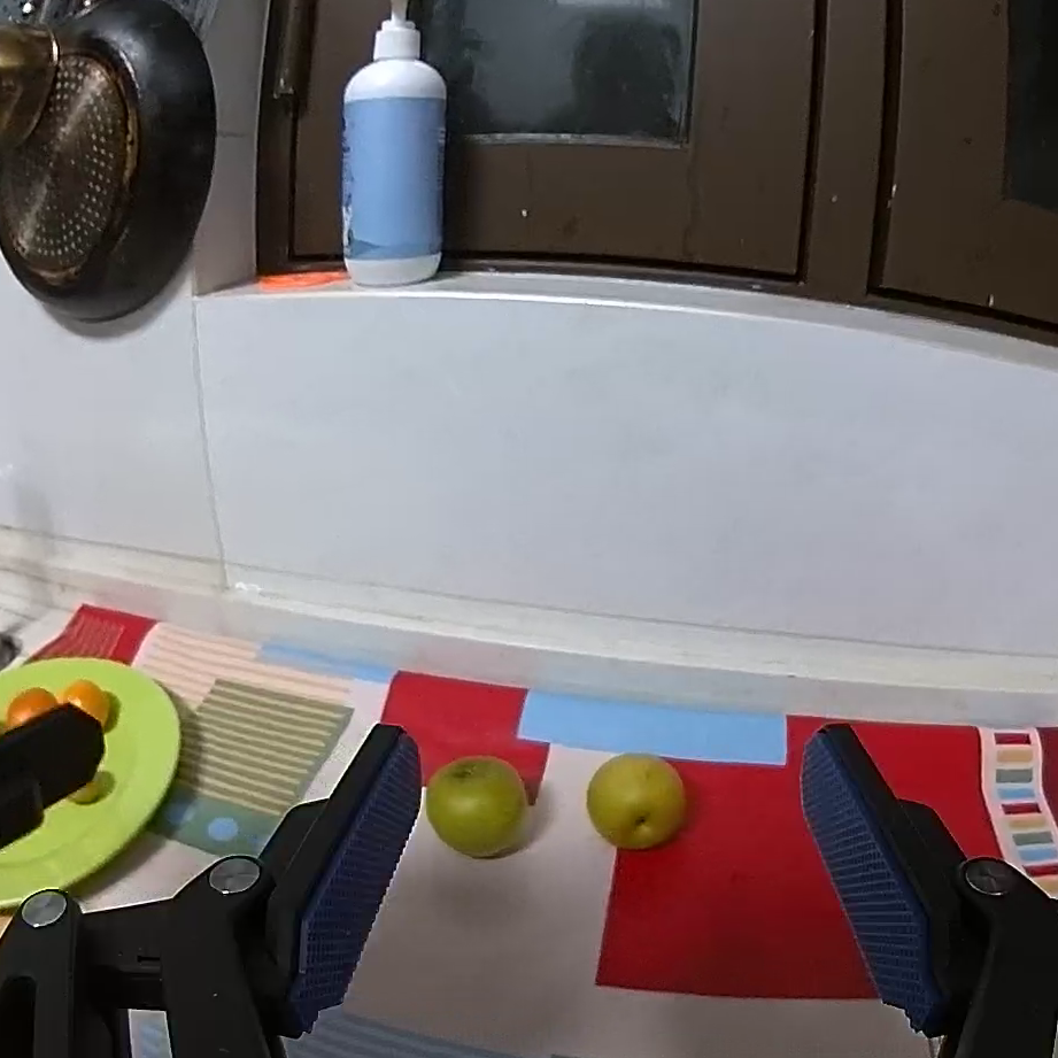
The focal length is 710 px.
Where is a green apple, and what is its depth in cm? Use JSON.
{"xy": [635, 792], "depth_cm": 32.0}
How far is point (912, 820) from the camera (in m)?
0.088
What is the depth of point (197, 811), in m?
0.318
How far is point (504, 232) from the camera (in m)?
0.406
